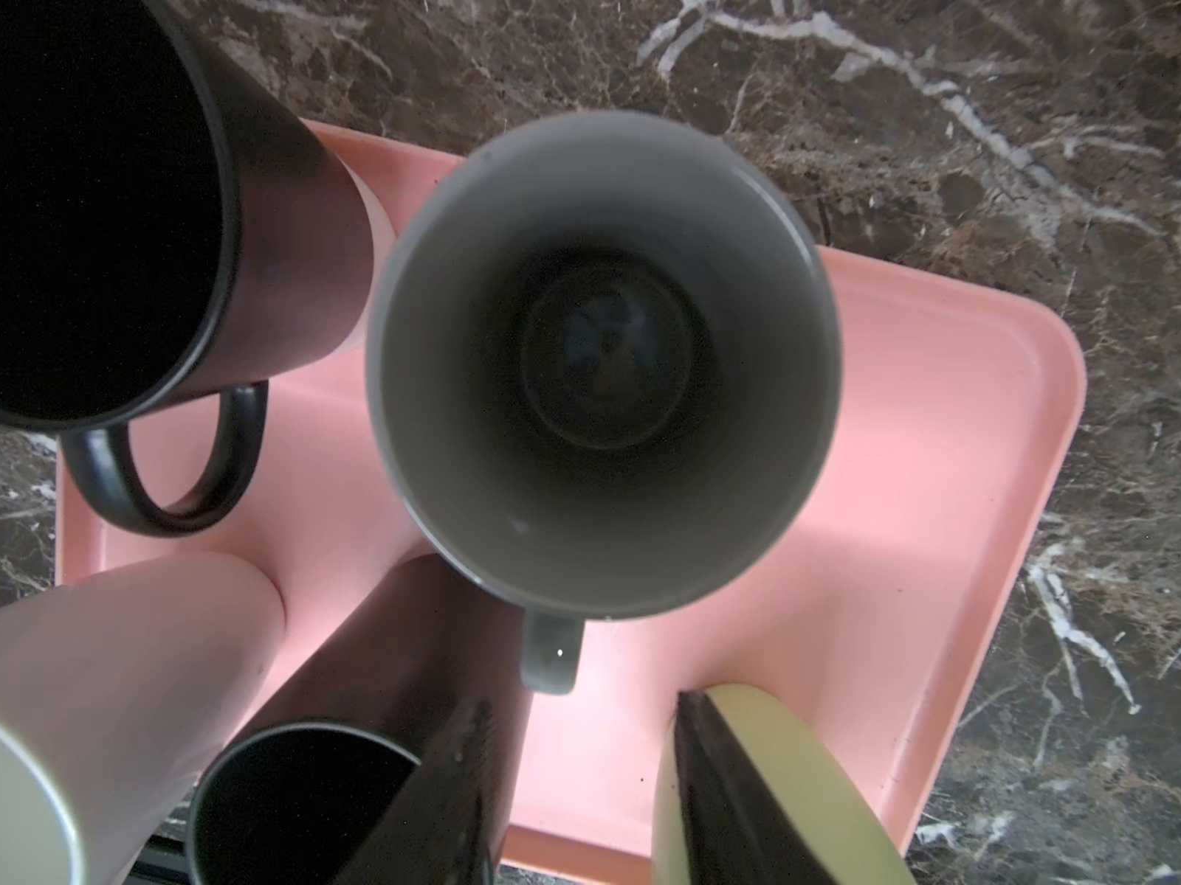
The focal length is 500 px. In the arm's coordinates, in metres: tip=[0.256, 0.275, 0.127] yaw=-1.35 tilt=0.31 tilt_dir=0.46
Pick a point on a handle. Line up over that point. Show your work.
Handle: at (550, 634)
Where the gripper would land: (585, 673)
Error right in the image ≈ -0.007 m
Error up in the image ≈ 0.009 m
Image right, in the arm's axes = (cos(yaw), sin(yaw)) = (cos(-1.35), sin(-1.35)) = (0.219, -0.976)
Image up, in the arm's axes = (-sin(yaw), cos(yaw)) = (0.976, 0.219)
Move = error right · image right + error up · image up = -0.007 · (0.219, -0.976) + 0.009 · (0.976, 0.219) = (0.007, 0.009) m
Goal = tip + move = (0.256, 0.275) + (0.007, 0.009) = (0.263, 0.284) m
Distance to move = √(0.007² + 0.009²) = 0.011 m
Already lined up (within 0.02 m)? 0.011 < 0.02, so yes
